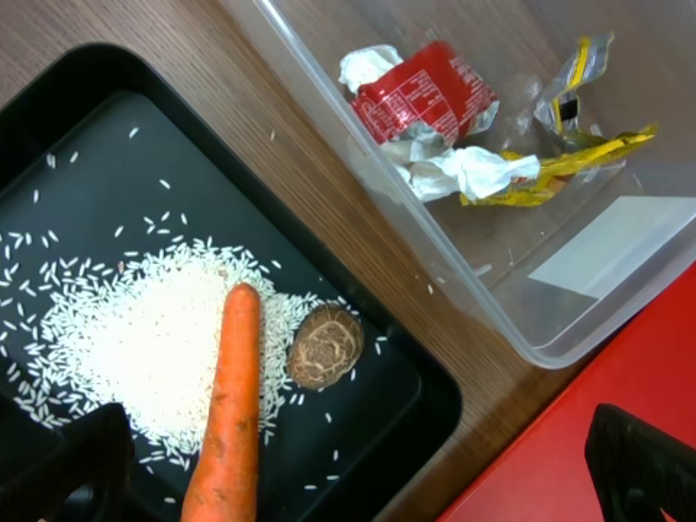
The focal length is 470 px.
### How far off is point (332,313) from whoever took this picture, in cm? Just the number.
26.4

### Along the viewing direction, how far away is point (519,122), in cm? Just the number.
30.1

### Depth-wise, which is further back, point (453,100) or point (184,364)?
point (184,364)

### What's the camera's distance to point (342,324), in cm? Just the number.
26.1

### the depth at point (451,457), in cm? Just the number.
30.6

